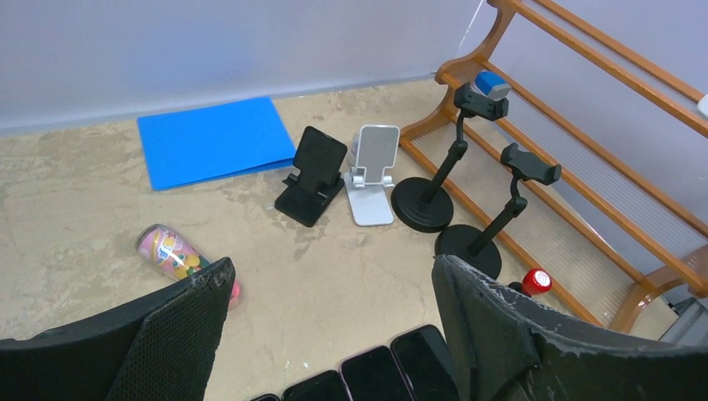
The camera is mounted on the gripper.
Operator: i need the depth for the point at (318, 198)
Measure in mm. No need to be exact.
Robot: Maybe 537 millimeters.
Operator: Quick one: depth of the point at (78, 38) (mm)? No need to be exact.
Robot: Its depth is about 484 millimeters.
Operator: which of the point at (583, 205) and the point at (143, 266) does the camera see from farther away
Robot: Looks like the point at (583, 205).
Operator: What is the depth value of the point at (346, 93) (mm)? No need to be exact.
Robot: 774 millimeters, roughly.
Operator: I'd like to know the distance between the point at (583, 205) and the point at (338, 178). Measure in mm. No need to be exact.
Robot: It comes to 495 millimeters.
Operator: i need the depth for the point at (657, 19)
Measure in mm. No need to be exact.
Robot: 587 millimeters from the camera.
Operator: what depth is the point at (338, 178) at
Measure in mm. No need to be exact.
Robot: It's roughly 599 millimeters from the lens.
